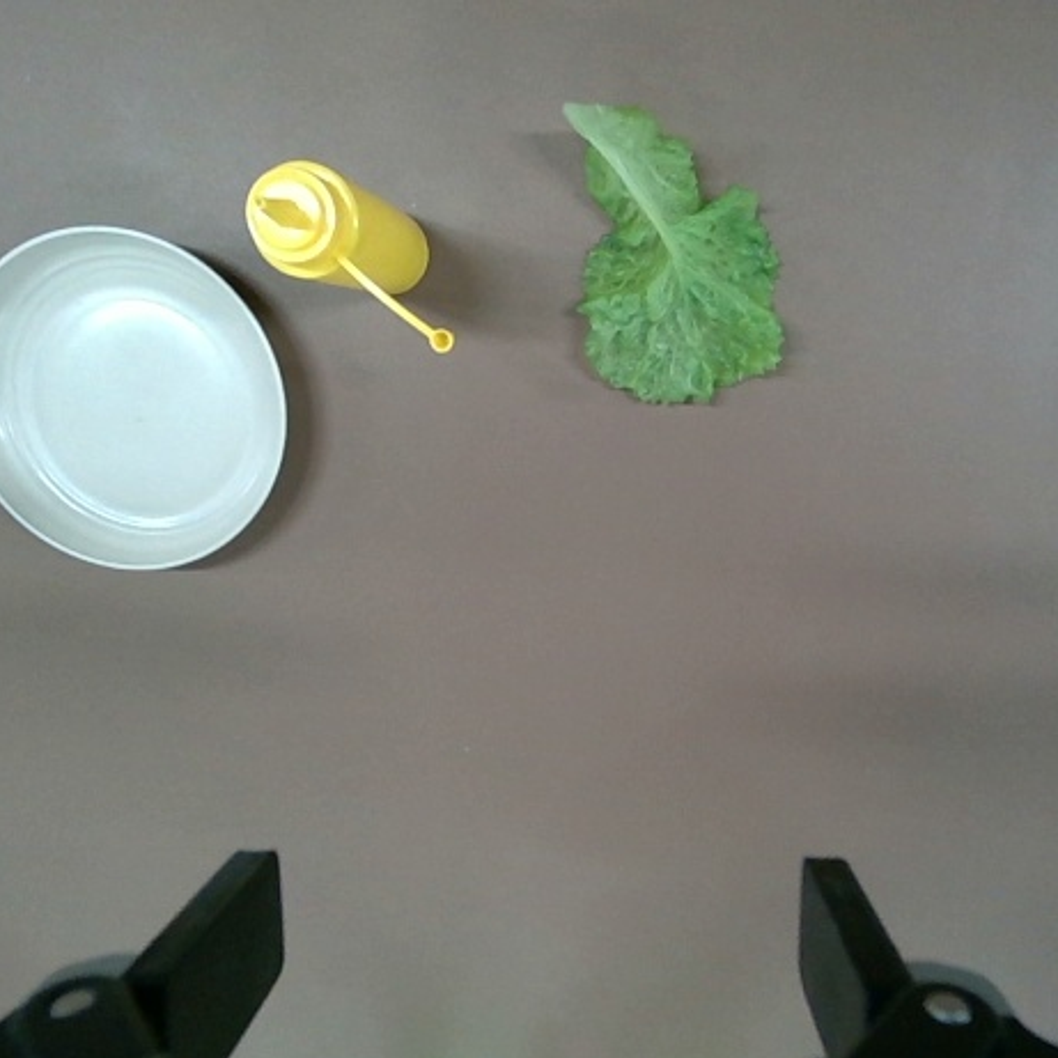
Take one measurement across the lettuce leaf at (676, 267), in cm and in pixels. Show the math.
True size ≈ 14.0 cm
Edges: (667, 136), (686, 399)
Size in pixels = √((686 - 667)² + (399 - 136)²) = 264 px
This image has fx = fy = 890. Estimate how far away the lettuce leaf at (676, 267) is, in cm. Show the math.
Distance = focal length × true size / size in pixels = 890 × 14.0 / 264 = 47.2 cm
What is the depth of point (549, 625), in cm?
55.9
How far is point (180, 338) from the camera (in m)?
0.52
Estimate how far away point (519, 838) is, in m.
0.60
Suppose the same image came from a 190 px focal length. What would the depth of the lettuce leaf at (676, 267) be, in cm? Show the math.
Distance = focal length × true size / size in pixels = 190 × 14.0 / 264 = 10.1 cm
